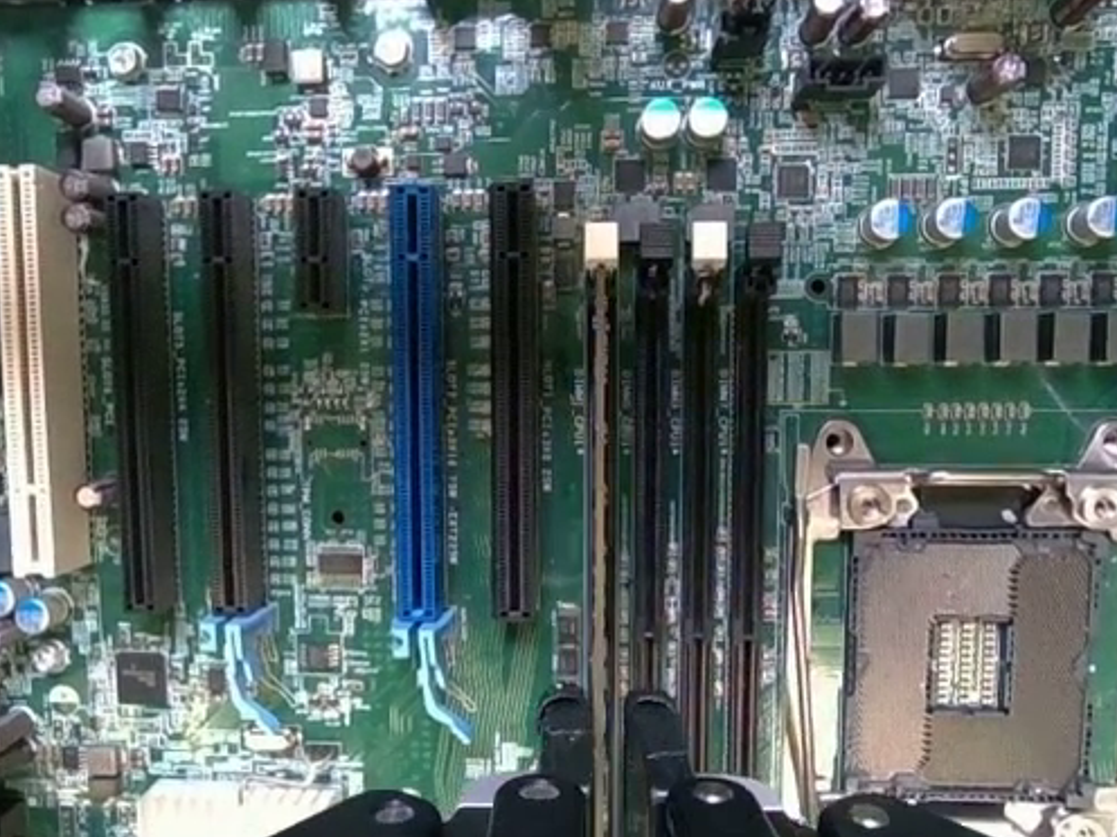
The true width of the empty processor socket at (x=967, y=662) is 2in.
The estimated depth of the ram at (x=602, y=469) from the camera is 7in.
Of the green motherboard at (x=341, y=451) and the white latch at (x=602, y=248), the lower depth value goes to the white latch.
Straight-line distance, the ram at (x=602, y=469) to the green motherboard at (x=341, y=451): 2in.
